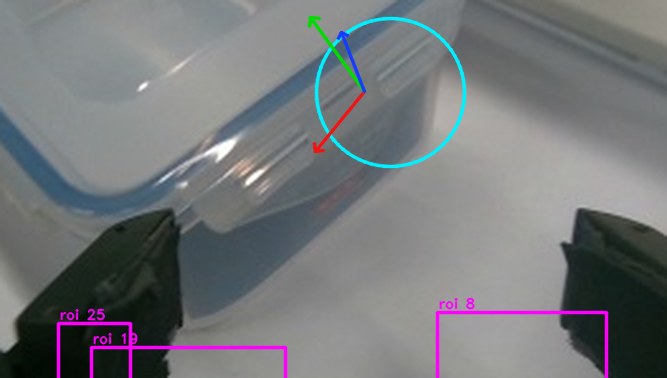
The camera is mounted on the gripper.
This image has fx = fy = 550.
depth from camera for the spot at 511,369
It's roughly 14.9 cm from the lens.
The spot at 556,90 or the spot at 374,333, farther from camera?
The spot at 556,90, it's more distant.
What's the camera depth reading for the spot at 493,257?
The spot at 493,257 sits about 17.0 cm away.
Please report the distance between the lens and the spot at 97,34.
Approximately 14.5 cm.
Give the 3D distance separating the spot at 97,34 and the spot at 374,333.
Straight line: 11.1 cm.
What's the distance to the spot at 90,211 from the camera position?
It's about 11.4 cm away.
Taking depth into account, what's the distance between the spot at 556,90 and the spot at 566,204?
Roughly 5.2 cm.
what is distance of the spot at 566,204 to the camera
Roughly 17.9 cm from the viewpoint.
